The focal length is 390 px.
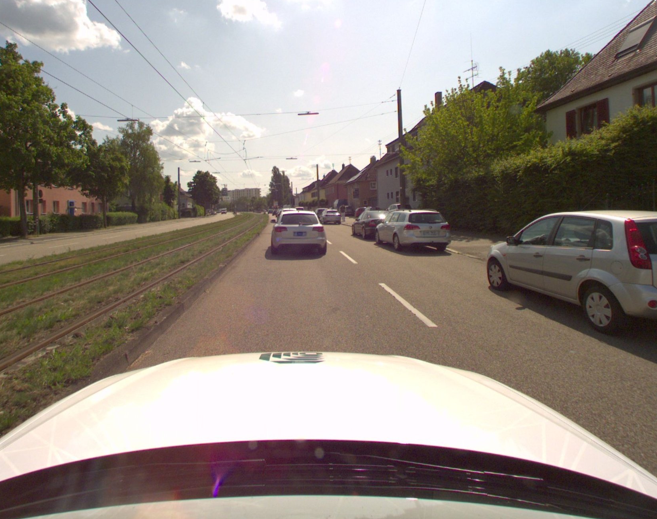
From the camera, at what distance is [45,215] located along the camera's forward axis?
97.1 ft

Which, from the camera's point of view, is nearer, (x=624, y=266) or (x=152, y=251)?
(x=624, y=266)

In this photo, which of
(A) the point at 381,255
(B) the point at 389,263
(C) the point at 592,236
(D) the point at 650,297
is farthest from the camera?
(A) the point at 381,255

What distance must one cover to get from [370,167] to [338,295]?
58.7 meters

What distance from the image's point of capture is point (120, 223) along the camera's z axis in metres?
45.8

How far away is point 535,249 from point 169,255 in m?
9.60

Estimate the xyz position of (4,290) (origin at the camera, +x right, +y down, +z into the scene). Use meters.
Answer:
(-5.85, 0.57, 6.46)

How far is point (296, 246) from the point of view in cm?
1179

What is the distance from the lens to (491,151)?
22008mm

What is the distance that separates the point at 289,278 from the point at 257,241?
9.96 m

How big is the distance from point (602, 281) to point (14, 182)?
102ft

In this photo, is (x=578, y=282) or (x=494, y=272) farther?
(x=494, y=272)

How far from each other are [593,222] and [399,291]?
3048 mm

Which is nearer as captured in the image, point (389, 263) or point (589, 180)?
point (389, 263)

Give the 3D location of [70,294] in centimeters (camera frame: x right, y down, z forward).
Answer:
(-432, 59, 613)

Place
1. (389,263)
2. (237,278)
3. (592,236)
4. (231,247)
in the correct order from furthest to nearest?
(231,247) → (389,263) → (237,278) → (592,236)

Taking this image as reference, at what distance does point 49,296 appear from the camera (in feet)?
19.8

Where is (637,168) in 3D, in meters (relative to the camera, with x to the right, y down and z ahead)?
(10.09, -3.06, 13.72)

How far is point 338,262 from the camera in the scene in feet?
36.2

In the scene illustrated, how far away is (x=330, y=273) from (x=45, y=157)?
2524cm

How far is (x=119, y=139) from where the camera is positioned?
175 feet

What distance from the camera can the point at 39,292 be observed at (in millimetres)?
6361

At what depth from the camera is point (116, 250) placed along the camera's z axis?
1326 centimetres
